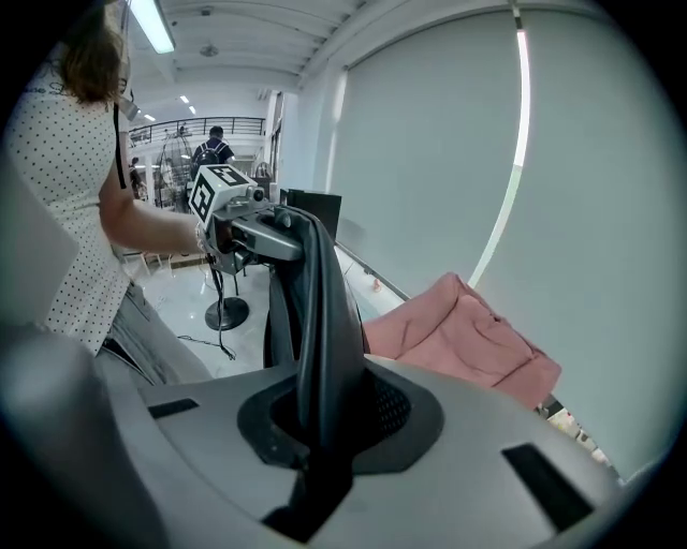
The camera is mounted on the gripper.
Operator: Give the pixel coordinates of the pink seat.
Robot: 461,332
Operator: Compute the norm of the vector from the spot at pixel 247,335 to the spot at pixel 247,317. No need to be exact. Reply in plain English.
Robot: That's roughly 0.19 meters.
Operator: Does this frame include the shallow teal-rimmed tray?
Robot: Nope
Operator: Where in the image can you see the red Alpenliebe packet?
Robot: I can't find the red Alpenliebe packet in this picture.
